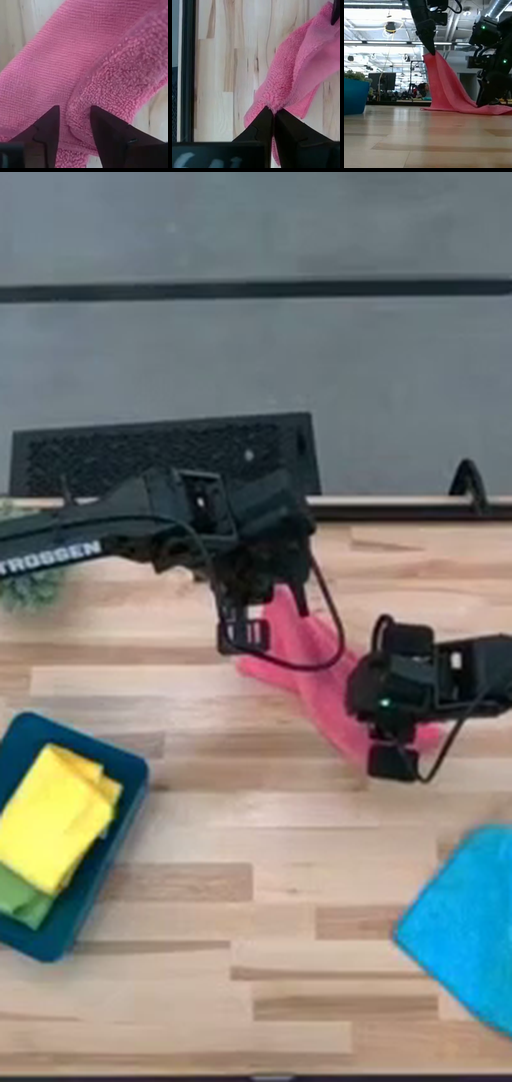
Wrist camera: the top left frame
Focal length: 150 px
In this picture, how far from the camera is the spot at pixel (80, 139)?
About 0.108 meters.
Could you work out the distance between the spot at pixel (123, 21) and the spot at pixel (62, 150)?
About 0.103 meters.
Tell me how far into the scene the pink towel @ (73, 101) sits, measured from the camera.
About 0.106 meters.
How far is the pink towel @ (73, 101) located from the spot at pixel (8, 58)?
About 0.062 meters.
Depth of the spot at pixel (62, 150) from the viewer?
About 0.108 meters.
